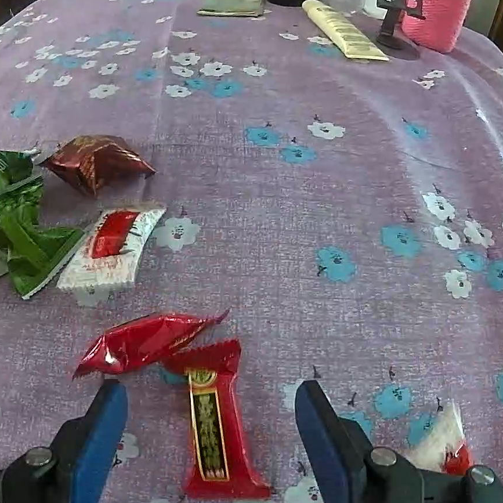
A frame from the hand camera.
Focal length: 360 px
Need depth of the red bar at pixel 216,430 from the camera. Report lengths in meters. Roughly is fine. 0.13 meters
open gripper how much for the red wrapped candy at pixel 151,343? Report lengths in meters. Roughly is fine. 0.02 meters
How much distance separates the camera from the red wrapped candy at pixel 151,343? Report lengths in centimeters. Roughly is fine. 14 centimeters
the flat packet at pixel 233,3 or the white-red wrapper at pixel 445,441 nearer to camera the white-red wrapper
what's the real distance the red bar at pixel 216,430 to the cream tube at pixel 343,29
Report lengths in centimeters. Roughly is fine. 41 centimeters
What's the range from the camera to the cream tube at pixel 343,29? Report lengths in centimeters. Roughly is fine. 29 centimeters
